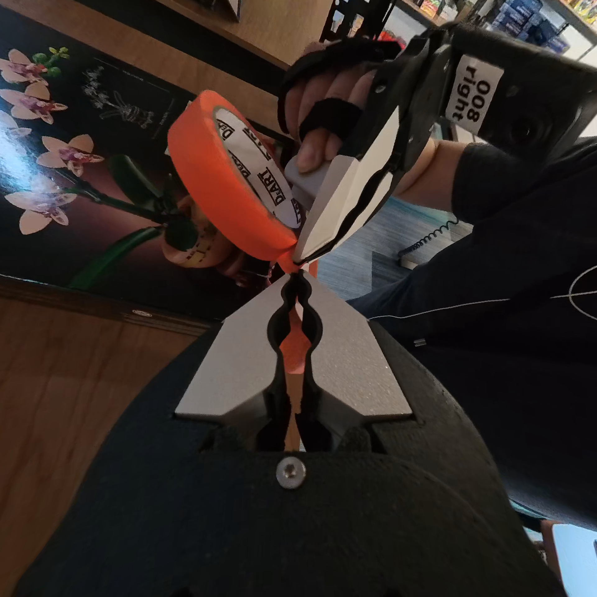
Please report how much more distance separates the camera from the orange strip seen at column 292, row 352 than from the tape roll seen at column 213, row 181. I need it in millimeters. 36 millimeters.
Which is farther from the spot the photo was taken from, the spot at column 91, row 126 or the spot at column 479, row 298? The spot at column 479, row 298.
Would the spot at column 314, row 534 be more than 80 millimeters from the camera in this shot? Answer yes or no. No.
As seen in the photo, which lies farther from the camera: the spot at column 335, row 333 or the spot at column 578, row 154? The spot at column 578, row 154.
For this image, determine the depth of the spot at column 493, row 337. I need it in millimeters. 262 millimeters.
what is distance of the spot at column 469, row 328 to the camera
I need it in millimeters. 283 millimeters.
